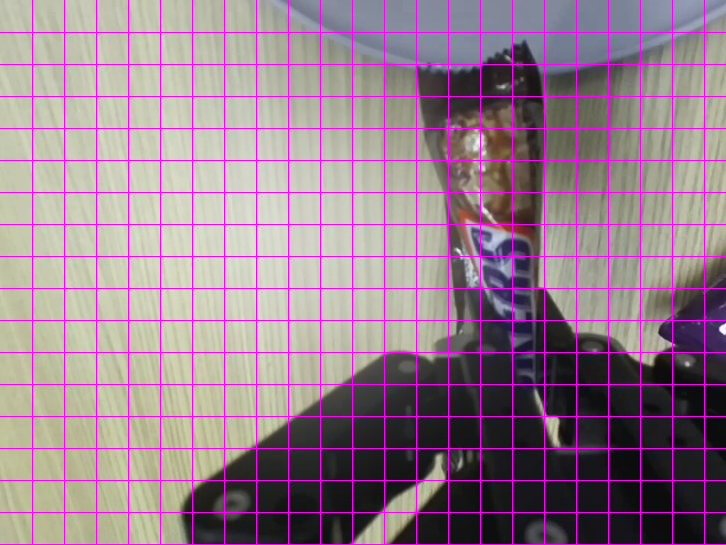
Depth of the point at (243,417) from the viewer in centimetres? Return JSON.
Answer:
{"result_cm": 28.5}
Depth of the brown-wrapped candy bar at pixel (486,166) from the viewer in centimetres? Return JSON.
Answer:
{"result_cm": 13.7}
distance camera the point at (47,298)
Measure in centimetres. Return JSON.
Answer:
{"result_cm": 27.8}
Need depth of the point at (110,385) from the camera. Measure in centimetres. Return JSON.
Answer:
{"result_cm": 29.3}
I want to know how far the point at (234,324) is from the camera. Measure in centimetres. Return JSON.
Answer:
{"result_cm": 26.3}
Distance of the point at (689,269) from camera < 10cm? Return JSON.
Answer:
{"result": false}
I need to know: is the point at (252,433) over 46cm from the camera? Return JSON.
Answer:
{"result": false}
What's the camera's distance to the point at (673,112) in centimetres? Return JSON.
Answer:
{"result_cm": 18.9}
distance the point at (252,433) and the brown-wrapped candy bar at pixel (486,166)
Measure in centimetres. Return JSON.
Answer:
{"result_cm": 20.5}
